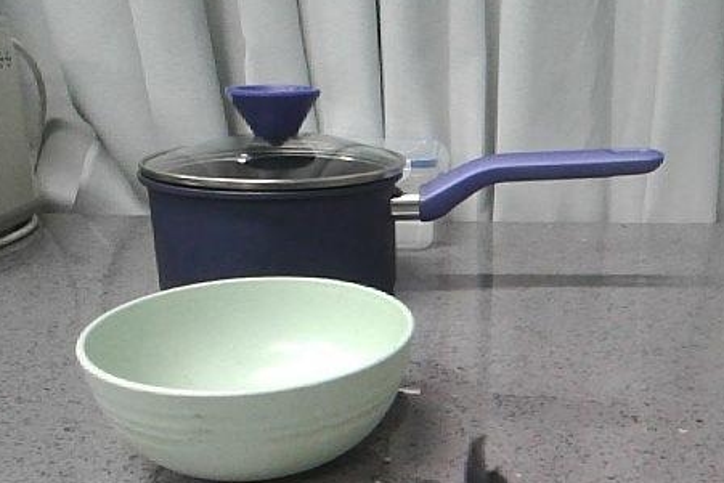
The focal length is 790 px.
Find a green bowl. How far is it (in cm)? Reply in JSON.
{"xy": [246, 377], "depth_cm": 38.4}
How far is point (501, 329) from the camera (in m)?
0.48
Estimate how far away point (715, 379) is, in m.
0.41
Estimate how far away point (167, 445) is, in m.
0.28
